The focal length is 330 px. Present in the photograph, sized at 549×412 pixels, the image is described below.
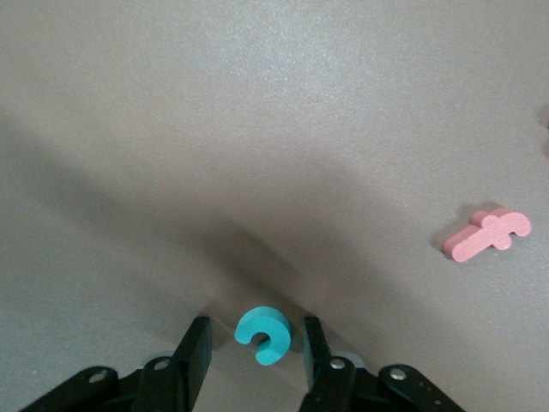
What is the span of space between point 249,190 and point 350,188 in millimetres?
42

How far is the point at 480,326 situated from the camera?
148mm

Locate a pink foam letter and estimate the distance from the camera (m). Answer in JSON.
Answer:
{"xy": [487, 233], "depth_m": 0.131}

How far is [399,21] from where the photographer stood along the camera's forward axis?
123mm

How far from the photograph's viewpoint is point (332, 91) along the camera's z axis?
12.9 cm

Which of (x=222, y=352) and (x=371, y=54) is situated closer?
(x=371, y=54)

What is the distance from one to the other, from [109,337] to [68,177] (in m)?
0.076

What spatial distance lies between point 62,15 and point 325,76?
103 millimetres

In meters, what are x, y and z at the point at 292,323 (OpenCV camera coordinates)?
(0.007, 0.051, 0.150)

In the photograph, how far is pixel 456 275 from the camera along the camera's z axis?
0.470 ft

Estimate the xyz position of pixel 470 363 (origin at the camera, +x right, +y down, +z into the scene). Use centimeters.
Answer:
(9.0, 7.1, 15.3)

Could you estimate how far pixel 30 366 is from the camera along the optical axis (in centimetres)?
15.9

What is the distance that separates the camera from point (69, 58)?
128 millimetres

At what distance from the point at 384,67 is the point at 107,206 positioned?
4.96 inches

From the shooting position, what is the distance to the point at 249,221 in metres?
0.141

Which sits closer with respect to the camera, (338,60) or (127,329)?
(338,60)

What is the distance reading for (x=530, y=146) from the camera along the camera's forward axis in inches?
5.16
